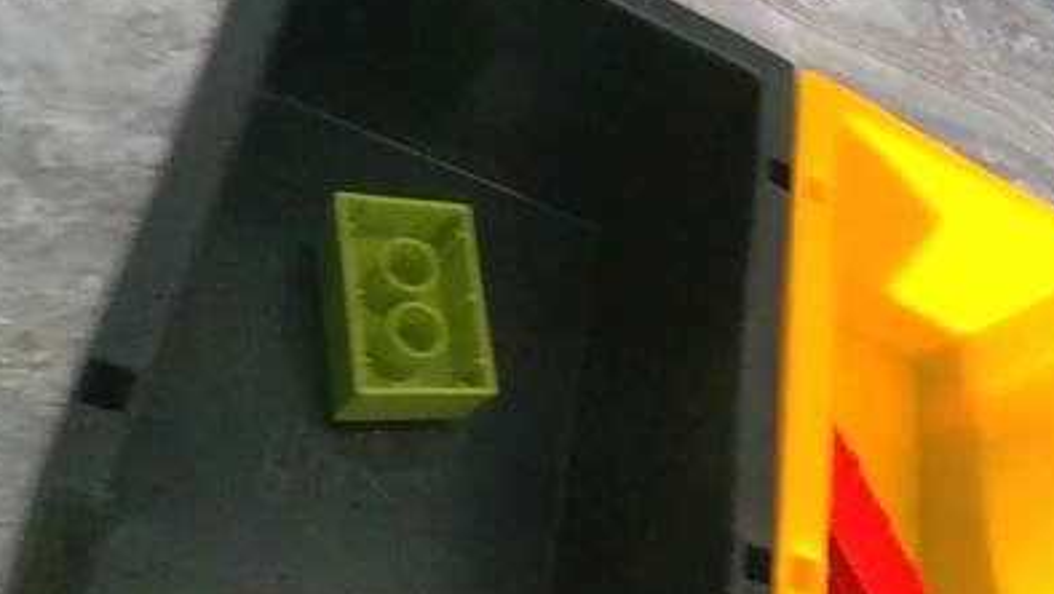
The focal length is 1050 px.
In this photo, which way must the red brick seen at 865,571 travel vertically to reach the lime brick seen at 405,306: up or down?
1: down
2: up
2
On the screen, to get to the red brick seen at 865,571, which vertical direction does the black bin seen at 597,397 need to take?
1: down
2: up
1
Starting from the orange-yellow bin seen at 1052,504, which way in the image do you go to reach the lime brick seen at 405,306: up or down?
1: down
2: up
2
